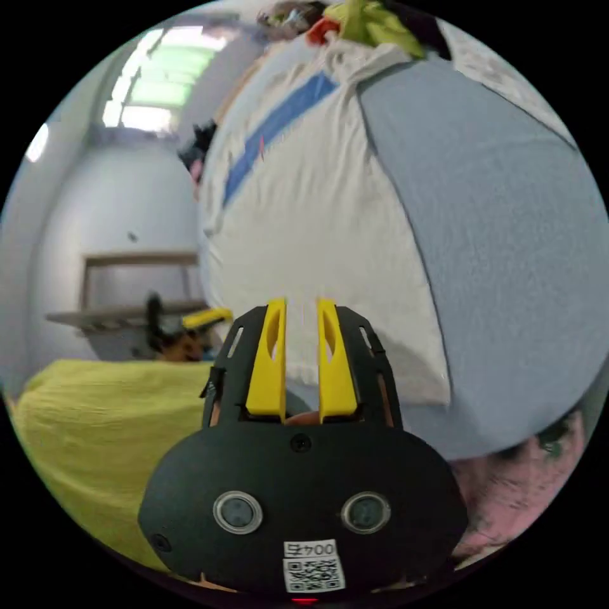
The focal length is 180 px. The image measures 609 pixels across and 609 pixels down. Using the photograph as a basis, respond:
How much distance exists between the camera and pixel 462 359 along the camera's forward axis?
0.146 m

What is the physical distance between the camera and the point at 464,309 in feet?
0.456
